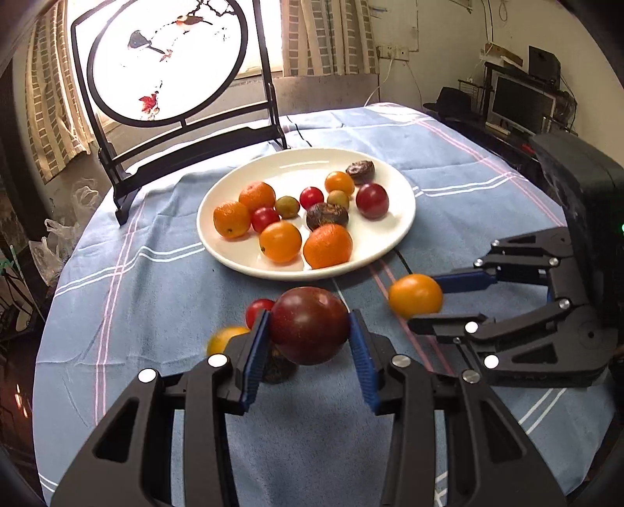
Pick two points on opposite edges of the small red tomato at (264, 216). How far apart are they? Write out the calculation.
True span ≈ 2.9 cm
Edges: (251, 225), (275, 210)
Span in pixels = √((275 - 251)² + (225 - 210)²) = 28 px
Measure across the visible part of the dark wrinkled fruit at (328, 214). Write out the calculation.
True span ≈ 4.3 cm
Edges: (306, 217), (347, 212)
Span in pixels = √((347 - 306)² + (217 - 212)²) = 41 px
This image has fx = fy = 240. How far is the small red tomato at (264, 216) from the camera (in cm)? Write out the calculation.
Depth = focal length · true span / span in pixels = 240 · 2.9 / 28 = 24.9 cm
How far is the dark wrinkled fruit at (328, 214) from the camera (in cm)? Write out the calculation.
Depth = focal length · true span / span in pixels = 240 · 4.3 / 41 = 25.2 cm
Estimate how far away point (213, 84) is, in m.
0.324
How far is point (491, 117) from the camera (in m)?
1.008
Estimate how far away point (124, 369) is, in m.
0.162
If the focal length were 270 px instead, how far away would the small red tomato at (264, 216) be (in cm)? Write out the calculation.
Depth = focal length · true span / span in pixels = 270 · 2.9 / 28 = 28.0 cm
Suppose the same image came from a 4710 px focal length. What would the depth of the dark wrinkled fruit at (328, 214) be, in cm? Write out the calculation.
Depth = focal length · true span / span in pixels = 4710 · 4.3 / 41 = 494.0 cm
